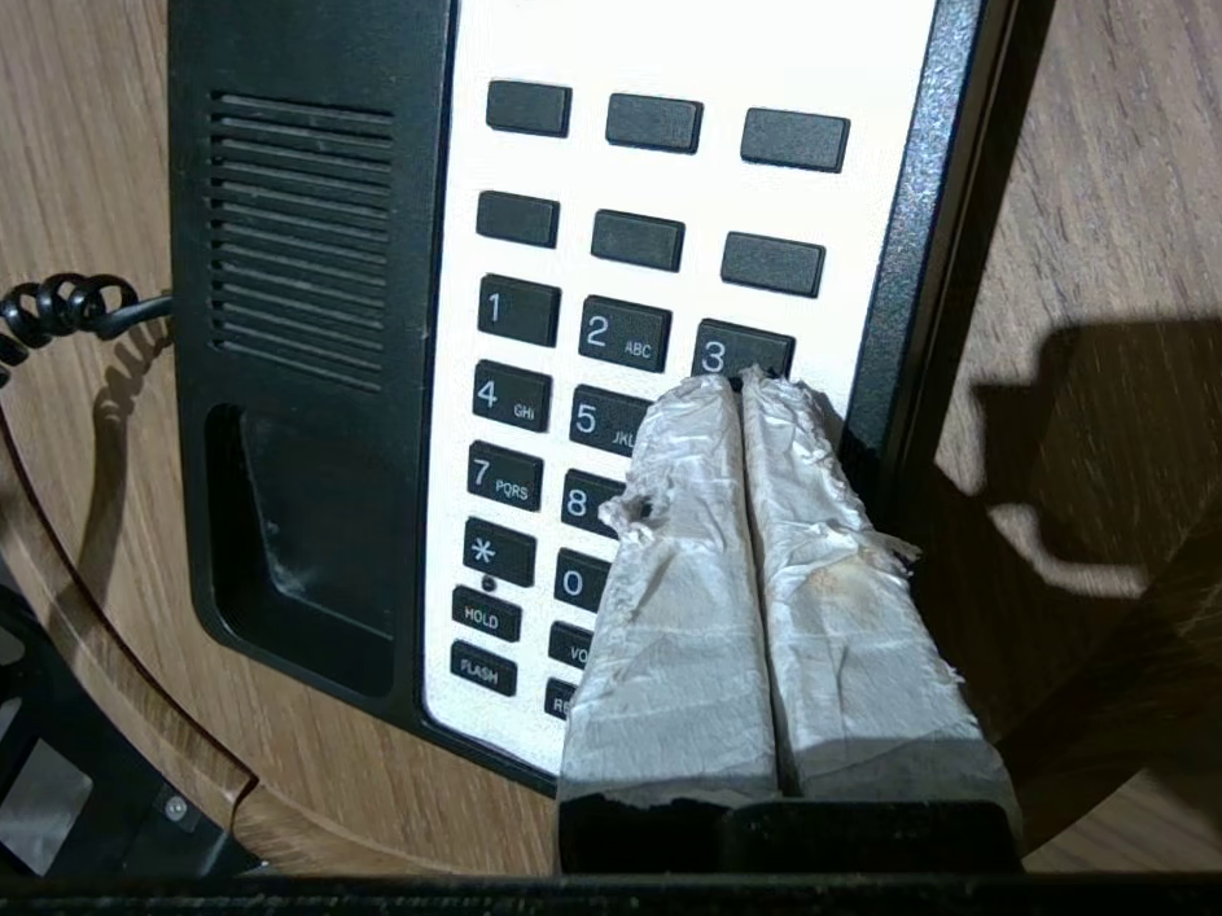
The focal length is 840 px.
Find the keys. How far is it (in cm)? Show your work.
Pixel: (608, 333)
Edge pixels: (618, 364), (630, 303)
Span in pixels = √((630 - 618)² + (364 - 303)²) = 62 px
True span ≈ 1.0 cm
Depth = focal length × true span / span in pixels = 840 × 1.0 / 62 = 13.5 cm
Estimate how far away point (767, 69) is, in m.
0.12
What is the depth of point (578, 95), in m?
0.13
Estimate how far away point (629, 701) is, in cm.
7.7
